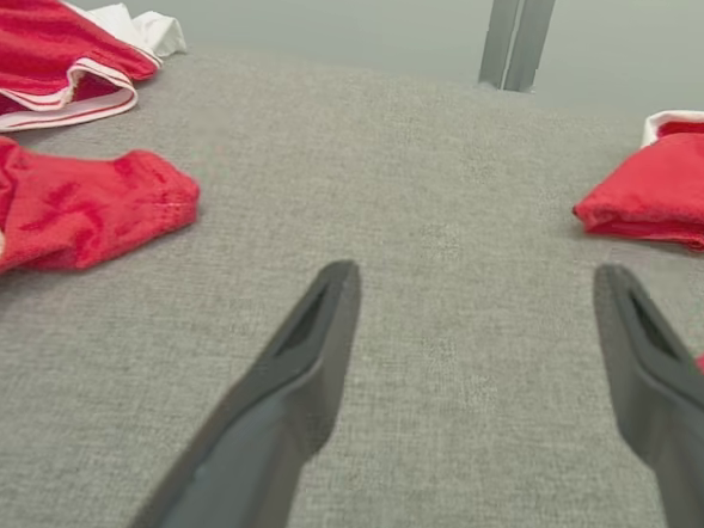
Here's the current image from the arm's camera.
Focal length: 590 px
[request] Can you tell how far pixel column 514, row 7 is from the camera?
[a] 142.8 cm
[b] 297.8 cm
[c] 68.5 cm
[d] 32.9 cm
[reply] [c] 68.5 cm
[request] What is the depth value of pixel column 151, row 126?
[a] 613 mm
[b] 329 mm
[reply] [b] 329 mm
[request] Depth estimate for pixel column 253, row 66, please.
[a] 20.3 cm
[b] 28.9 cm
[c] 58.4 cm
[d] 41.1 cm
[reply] [d] 41.1 cm
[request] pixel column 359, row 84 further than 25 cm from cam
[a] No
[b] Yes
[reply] [b] Yes
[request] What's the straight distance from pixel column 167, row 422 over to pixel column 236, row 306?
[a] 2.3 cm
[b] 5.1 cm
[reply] [b] 5.1 cm
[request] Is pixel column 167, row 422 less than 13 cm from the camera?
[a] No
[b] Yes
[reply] [a] No
